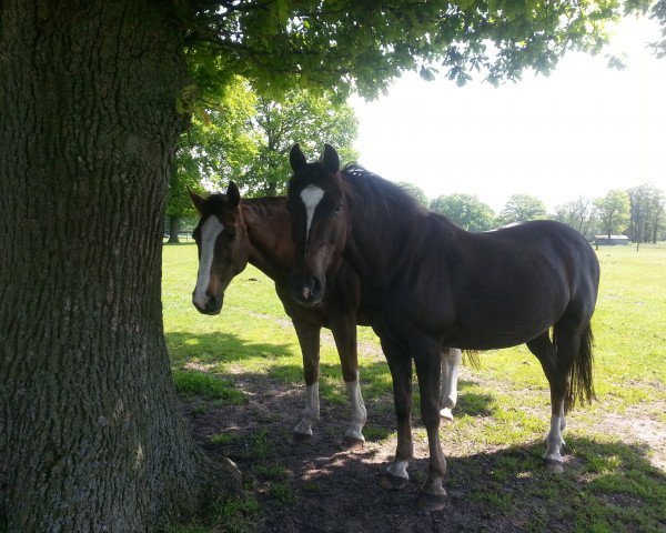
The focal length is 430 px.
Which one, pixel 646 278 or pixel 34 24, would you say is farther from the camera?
pixel 646 278

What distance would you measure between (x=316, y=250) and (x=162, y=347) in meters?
1.36

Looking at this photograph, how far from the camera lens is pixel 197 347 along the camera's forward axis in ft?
27.2

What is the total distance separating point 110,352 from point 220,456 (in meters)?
1.42

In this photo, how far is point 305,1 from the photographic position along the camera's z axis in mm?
3244

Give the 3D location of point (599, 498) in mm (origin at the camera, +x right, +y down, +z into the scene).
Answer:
(2234, 1937, 3633)

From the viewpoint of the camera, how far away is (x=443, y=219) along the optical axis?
402 centimetres

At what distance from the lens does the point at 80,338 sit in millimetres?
2730

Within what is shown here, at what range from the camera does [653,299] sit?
14938mm

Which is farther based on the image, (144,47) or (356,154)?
(356,154)

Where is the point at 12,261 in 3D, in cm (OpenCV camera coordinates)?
(-199, -3, 270)

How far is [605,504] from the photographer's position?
352 cm

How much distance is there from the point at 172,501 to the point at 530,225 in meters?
4.18

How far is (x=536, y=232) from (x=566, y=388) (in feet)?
5.51

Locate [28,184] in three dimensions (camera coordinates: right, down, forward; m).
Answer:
(-1.85, -0.49, 2.63)

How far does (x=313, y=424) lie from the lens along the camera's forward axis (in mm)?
4898

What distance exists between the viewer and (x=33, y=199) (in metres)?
2.63

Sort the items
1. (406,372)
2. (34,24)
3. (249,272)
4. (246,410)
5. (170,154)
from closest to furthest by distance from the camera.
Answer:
(34,24), (170,154), (406,372), (246,410), (249,272)

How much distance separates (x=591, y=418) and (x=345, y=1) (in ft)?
17.3

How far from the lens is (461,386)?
21.1 ft

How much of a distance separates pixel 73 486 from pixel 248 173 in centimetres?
2966

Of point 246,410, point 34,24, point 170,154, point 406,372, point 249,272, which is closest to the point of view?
point 34,24

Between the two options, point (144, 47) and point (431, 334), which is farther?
point (431, 334)
